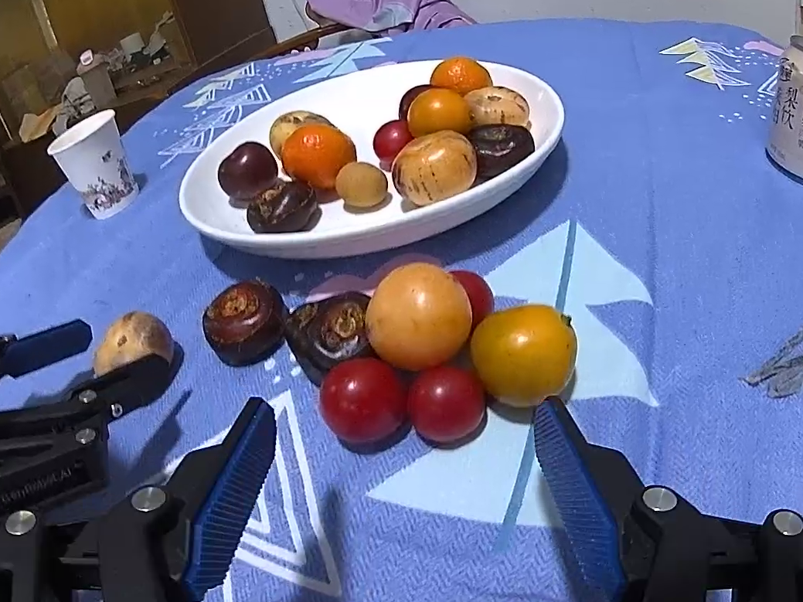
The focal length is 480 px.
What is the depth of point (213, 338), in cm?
20.6
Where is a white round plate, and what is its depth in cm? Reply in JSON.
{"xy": [363, 99], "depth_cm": 38.6}
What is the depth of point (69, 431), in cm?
12.1
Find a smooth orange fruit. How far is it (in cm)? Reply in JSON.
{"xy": [316, 151], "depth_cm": 26.5}
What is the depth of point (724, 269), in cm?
19.7
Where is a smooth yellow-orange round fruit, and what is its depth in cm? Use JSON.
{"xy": [419, 315], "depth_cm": 15.8}
